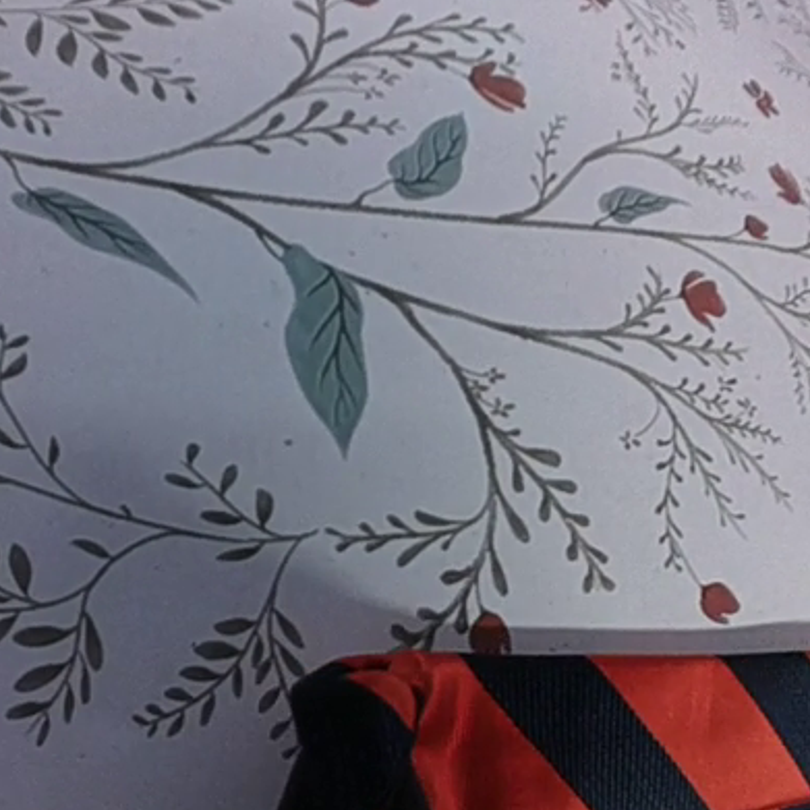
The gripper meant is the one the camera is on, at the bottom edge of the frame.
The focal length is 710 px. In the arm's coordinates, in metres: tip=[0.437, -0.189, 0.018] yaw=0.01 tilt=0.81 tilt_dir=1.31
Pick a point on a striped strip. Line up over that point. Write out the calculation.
Striped strip: at (784, 684)
Going straight down, the gripper lands at: (331, 763)
Error right in the image ~ 0.103 m
Error up in the image ~ 0.005 m
Image right, in the arm's axes = (cos(yaw), sin(yaw)) = (cos(0.01), sin(0.01)) = (1.000, 0.010)
Image up, in the arm's axes = (-sin(yaw), cos(yaw)) = (-0.010, 1.000)
Move = error right * image right + error up * image up = 0.103 * (1.000, 0.010) + 0.005 * (-0.010, 1.000) = (0.103, 0.006) m
New position = tip + move = (0.437, -0.189) + (0.103, 0.006) = (0.540, -0.183) m
Length of the move = sqrt(0.103**2 + 0.006**2) = 0.103 m
Lined up already (within 0.02 m)? 0.103 >= 0.02, so no
